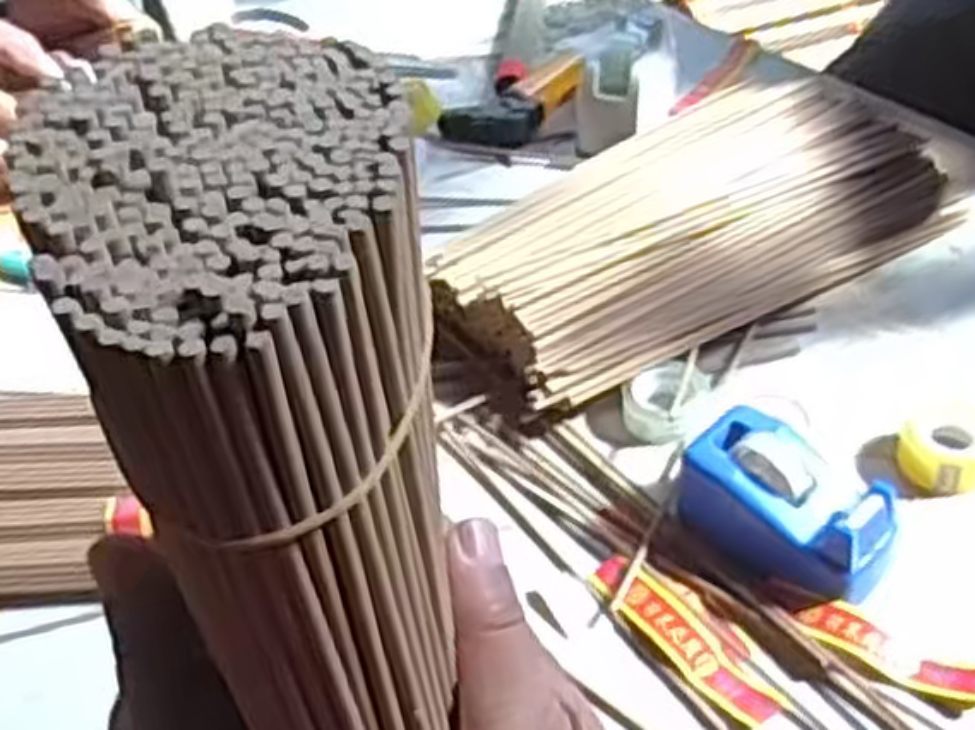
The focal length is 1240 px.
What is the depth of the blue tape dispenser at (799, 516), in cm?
57.9
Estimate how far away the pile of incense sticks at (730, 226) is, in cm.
76.0
